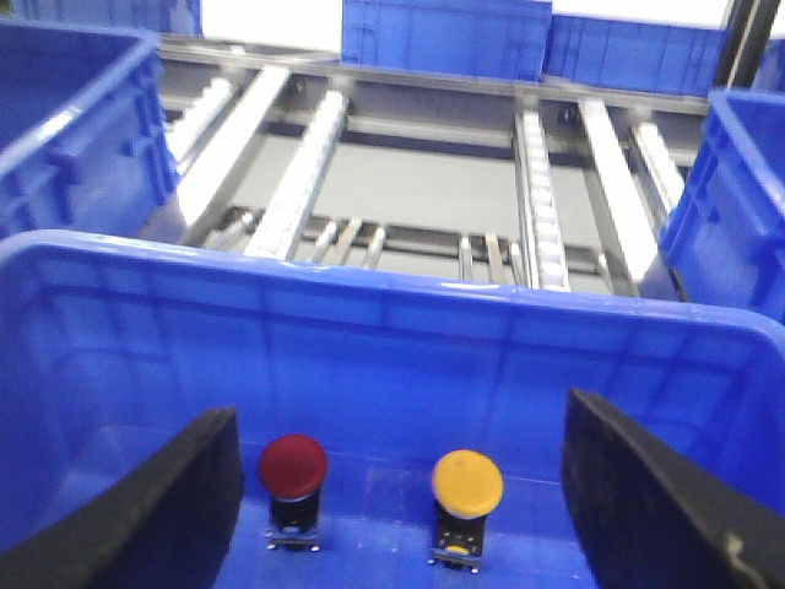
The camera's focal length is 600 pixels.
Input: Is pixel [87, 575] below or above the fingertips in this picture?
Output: Below.
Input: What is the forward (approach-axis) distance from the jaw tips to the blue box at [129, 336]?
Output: 238 millimeters.
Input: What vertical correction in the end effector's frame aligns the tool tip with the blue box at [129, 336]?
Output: 92 millimeters down.
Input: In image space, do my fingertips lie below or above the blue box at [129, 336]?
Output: Below.
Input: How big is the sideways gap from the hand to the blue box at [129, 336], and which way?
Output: 164 millimeters to the left.
